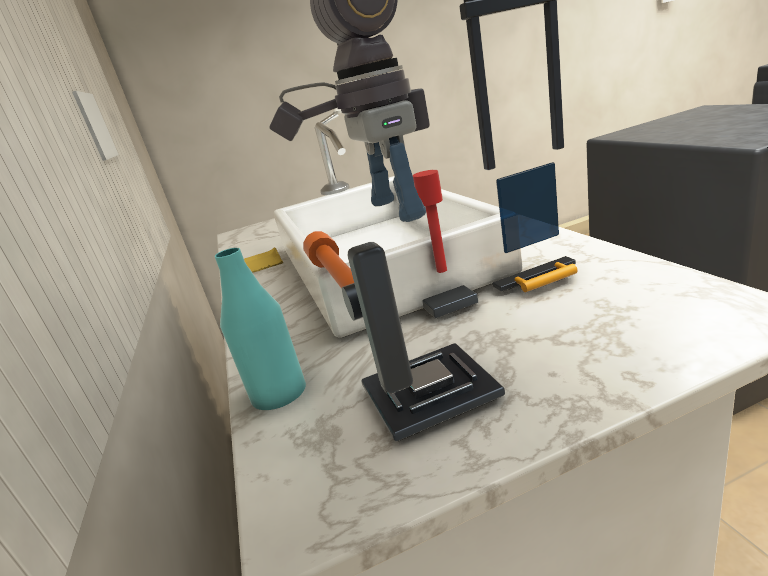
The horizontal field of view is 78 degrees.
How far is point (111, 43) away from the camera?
7.152 ft

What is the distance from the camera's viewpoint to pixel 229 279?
64.8 centimetres

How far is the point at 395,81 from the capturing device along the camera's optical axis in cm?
40.7

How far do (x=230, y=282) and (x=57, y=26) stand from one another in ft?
3.92

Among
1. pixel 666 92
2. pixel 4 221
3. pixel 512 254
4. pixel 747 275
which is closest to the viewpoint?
pixel 4 221

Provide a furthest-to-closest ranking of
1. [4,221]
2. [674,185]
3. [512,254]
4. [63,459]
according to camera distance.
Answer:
[674,185] → [512,254] → [4,221] → [63,459]

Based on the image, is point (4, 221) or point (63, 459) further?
point (4, 221)

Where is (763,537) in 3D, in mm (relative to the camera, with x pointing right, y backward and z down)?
(1007, -1248, 662)

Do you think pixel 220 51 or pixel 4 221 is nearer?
pixel 4 221

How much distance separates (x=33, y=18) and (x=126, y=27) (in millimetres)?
1271

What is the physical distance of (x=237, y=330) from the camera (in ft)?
2.15

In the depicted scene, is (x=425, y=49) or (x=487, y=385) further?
(x=425, y=49)

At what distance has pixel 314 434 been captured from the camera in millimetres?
638

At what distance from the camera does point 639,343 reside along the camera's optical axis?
2.196 ft

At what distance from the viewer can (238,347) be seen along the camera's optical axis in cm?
66.8

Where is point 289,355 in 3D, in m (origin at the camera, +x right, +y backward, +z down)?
(-0.142, -0.705, 0.101)

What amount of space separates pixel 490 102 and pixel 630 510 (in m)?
2.64

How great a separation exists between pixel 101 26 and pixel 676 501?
2.72 meters

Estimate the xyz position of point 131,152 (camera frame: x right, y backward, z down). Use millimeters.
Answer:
(-943, -1757, -506)

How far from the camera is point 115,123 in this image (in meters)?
1.65

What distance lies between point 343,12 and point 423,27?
2571 millimetres

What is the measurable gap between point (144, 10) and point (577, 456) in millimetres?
2583

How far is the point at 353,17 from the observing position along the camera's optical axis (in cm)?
38.0
